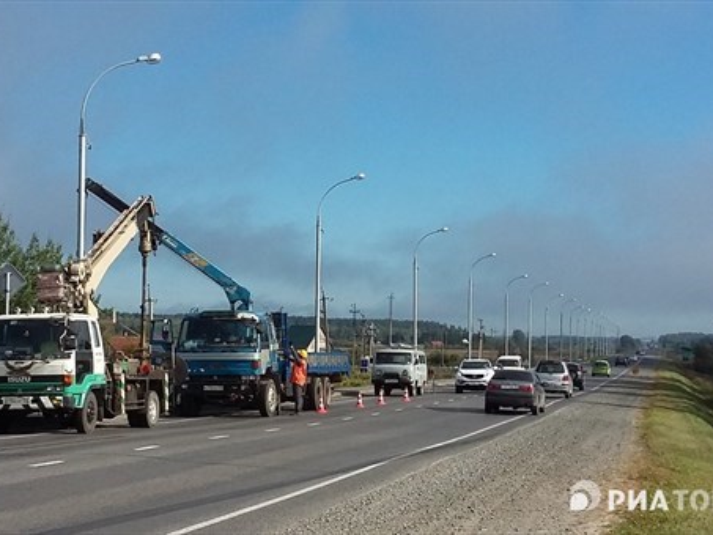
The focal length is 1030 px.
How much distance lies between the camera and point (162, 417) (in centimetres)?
3173

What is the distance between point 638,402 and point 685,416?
9506mm

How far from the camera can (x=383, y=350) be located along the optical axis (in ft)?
174

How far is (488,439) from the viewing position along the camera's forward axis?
990 inches

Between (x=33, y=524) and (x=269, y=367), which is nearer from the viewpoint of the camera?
(x=33, y=524)

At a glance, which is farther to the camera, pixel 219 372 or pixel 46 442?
pixel 219 372

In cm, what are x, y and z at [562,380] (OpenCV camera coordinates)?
(1088, 595, 5476)

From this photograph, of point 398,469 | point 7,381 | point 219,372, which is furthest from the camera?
point 219,372

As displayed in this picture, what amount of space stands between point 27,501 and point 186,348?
18771mm

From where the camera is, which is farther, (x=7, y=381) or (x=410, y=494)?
(x=7, y=381)

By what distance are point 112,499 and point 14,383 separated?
1021cm

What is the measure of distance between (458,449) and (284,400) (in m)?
13.7

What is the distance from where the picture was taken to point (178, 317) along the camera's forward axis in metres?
31.8

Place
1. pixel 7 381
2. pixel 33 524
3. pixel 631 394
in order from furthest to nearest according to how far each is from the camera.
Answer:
pixel 631 394 > pixel 7 381 > pixel 33 524

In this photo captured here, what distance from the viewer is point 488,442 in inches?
917

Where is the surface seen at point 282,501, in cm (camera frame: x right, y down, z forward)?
(-97, 307, 1349)

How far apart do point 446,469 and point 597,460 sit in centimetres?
413

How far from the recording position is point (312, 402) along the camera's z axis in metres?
36.5

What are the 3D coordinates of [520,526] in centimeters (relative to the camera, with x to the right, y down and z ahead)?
(180, 285, 1140)

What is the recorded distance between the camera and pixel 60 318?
74.8ft

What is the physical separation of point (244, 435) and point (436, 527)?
540 inches

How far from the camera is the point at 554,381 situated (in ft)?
179

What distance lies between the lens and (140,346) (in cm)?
2788
